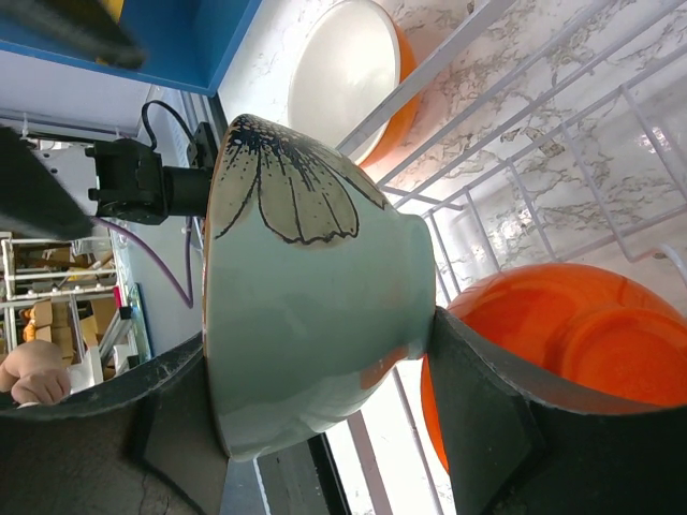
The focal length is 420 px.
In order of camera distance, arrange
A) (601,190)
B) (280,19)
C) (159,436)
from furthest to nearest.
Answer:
1. (280,19)
2. (601,190)
3. (159,436)

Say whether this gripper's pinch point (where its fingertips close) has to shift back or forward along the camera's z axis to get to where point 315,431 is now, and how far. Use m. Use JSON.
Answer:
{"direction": "back", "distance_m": 0.027}

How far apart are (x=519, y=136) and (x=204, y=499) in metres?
0.24

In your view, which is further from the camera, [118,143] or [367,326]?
[118,143]

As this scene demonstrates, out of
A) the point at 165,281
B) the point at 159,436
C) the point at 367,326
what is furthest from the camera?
the point at 165,281

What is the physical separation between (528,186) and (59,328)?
377.1 centimetres

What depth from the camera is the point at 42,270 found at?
3.48 meters

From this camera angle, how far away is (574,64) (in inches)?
8.90

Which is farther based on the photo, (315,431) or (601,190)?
(601,190)

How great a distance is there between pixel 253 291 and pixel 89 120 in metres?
0.84

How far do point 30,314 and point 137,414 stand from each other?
3.90 m

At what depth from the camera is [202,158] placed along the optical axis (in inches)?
22.58

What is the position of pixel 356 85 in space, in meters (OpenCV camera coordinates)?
(0.012, -0.141, 0.341)

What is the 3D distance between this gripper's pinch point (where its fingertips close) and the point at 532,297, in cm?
7.3

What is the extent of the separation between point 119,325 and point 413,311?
91.7 centimetres

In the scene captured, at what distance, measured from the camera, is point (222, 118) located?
0.55 m

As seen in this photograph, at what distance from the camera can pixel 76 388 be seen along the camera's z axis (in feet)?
3.35

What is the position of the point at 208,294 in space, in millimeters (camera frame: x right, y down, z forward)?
(-31, 8, 97)

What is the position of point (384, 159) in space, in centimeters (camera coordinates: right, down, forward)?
(3.4, -7.9, 33.3)

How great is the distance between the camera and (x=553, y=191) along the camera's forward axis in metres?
0.24

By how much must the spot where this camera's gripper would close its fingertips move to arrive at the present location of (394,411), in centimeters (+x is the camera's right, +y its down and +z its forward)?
(4.4, 10.2, 18.7)

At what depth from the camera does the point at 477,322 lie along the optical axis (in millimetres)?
165

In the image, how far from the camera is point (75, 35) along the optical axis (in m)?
0.10

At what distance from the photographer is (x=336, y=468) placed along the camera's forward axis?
400 millimetres

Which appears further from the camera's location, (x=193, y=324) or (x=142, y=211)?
(x=193, y=324)

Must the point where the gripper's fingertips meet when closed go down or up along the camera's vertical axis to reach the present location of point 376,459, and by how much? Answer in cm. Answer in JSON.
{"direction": "down", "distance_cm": 15.0}

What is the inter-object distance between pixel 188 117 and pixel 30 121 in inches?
12.39
